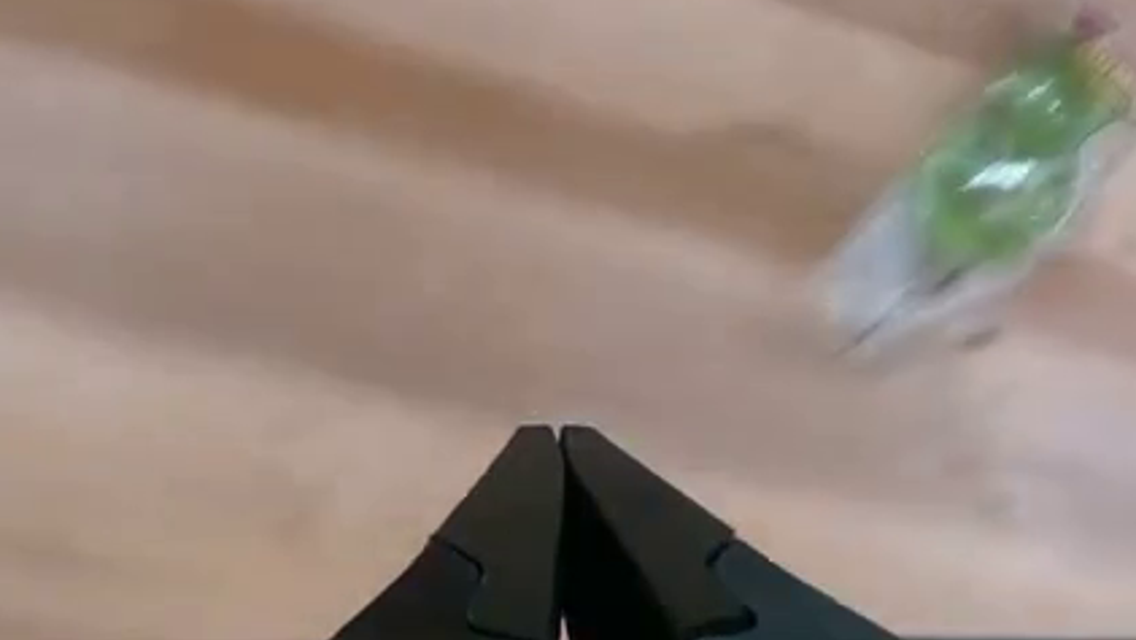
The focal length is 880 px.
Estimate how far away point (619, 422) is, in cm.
16.5
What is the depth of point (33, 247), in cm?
14.3
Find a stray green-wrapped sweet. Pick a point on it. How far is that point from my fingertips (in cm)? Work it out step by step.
Where the fingertips would meet: pixel (569, 464), depth ≈ 10.9 cm
Stray green-wrapped sweet: pixel (997, 176), depth ≈ 16.3 cm
Ahead = object depth − fingertip depth = 16.3 − 10.9 = 5.4 cm
Right of the fingertips ≈ 8.6 cm
Down from the fingertips ≈ -4.4 cm
Total distance = √(ahead² + right² + down²) = √(5.4² + 8.6² + (-4.4)²) = 11.1 cm
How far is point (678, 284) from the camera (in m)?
0.160
